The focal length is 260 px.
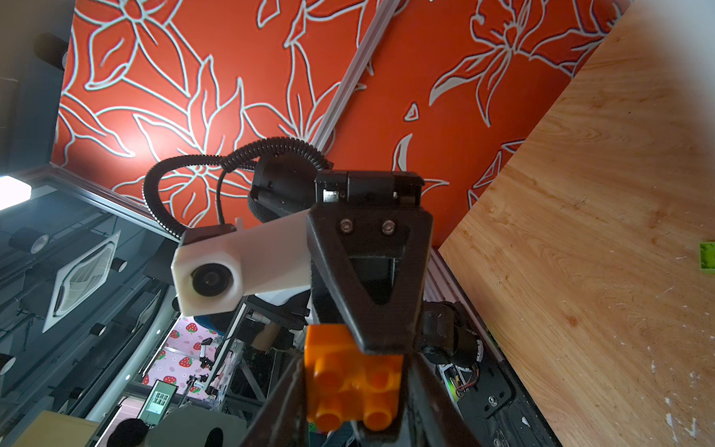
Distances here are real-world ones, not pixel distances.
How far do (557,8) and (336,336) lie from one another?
83.0 cm

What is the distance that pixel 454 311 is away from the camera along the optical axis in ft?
1.604

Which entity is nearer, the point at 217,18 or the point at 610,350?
the point at 610,350

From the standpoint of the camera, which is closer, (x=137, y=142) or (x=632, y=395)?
(x=632, y=395)

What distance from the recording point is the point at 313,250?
0.120 metres

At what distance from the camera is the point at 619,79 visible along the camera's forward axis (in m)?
0.489

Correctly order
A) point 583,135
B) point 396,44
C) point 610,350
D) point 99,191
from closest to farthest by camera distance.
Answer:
1. point 610,350
2. point 583,135
3. point 396,44
4. point 99,191

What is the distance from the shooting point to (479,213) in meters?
0.661

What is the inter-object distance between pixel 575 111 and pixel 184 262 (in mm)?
720

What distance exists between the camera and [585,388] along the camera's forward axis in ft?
1.140

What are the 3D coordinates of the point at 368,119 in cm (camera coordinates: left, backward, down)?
(-2.7, -63.2, -23.6)

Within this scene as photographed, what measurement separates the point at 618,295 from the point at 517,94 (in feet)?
1.589

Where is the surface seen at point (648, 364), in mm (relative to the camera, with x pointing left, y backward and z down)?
(-338, -309, 153)

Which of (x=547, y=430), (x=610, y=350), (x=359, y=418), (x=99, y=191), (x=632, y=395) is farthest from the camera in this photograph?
(x=99, y=191)

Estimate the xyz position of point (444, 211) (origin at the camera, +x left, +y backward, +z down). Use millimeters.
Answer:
(-249, -752, -31)

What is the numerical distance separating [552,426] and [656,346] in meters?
0.156

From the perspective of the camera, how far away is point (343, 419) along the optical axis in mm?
88

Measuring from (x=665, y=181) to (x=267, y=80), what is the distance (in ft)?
2.303

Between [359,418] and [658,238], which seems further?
[658,238]

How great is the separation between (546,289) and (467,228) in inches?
10.14

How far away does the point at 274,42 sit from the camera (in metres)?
0.544

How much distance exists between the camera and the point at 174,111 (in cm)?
57.6

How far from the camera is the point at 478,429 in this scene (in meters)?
0.440
